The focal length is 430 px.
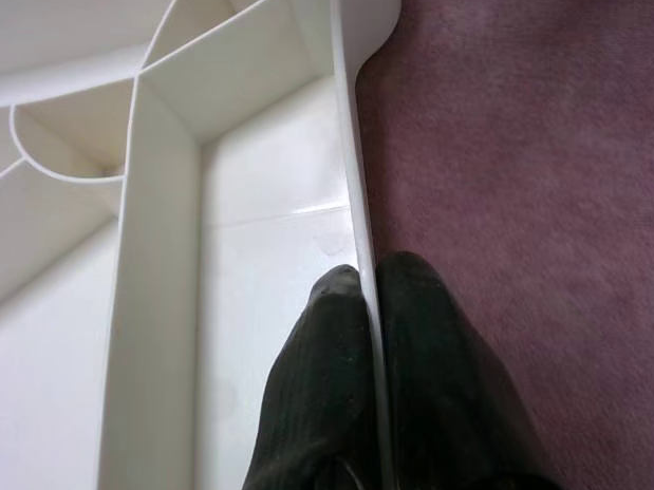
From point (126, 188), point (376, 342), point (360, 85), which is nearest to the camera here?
point (376, 342)

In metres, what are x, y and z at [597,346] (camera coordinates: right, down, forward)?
(0.067, 0.025, 0.103)

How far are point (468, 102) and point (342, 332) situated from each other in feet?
0.332

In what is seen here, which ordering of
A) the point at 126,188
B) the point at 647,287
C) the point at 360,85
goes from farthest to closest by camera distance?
the point at 360,85 → the point at 126,188 → the point at 647,287

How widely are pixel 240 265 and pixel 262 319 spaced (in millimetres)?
21

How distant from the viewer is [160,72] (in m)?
0.140

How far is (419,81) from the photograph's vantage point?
0.471 feet

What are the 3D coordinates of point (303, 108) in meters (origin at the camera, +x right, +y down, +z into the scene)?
(-0.009, -0.051, 0.159)

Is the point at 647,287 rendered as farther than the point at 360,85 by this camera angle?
No

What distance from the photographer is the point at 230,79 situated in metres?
0.150

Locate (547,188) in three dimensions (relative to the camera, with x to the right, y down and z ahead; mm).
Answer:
(64, -16, 120)

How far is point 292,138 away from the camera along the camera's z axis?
0.512ft

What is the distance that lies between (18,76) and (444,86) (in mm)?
208

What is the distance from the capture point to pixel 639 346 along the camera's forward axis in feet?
0.329

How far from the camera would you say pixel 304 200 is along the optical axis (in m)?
0.145

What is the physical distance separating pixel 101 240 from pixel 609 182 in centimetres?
17.5

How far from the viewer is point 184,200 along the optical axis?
0.497ft

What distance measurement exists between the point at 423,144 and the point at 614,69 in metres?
0.062

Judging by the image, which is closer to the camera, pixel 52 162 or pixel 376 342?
pixel 376 342

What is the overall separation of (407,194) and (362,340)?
73mm

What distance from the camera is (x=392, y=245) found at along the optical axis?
0.125 metres

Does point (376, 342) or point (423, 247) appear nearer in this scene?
point (376, 342)

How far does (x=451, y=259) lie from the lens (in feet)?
0.393
